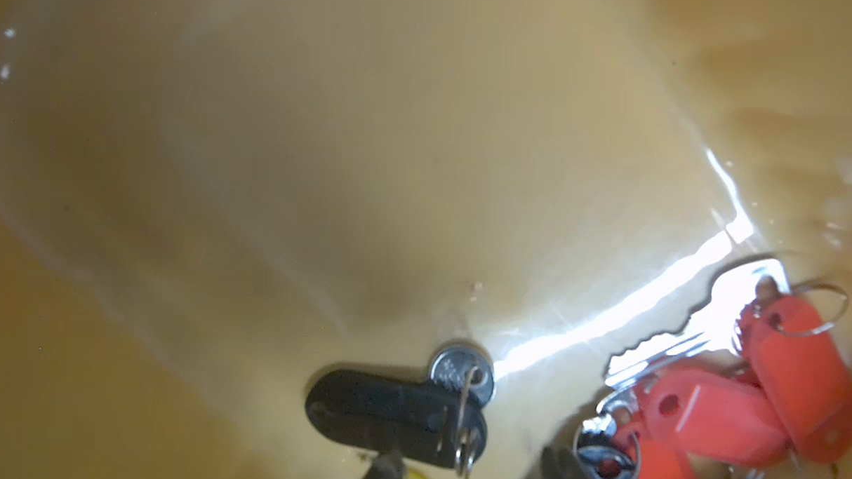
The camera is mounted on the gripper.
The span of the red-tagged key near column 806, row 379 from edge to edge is 2.3 cm.
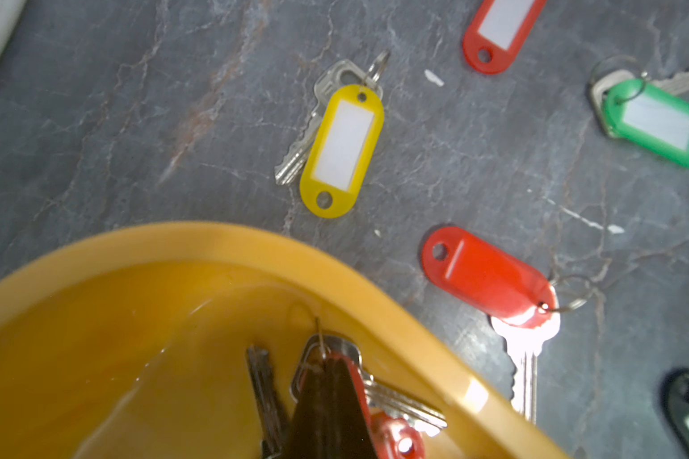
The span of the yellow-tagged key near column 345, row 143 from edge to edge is 2.2 cm.
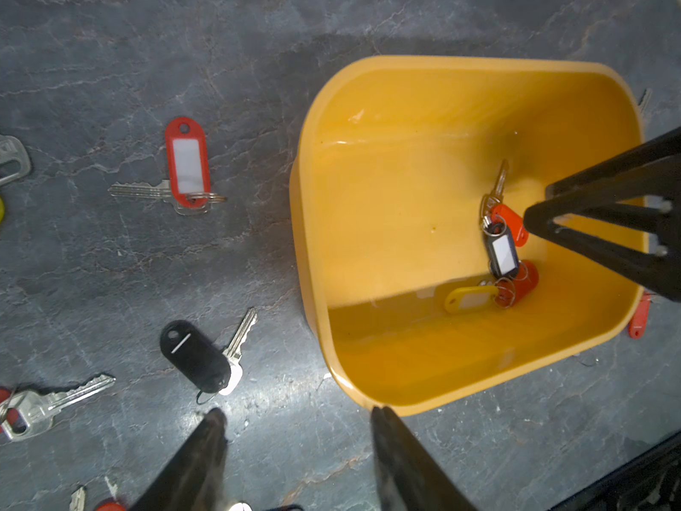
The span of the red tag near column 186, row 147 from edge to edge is 2.2 cm.
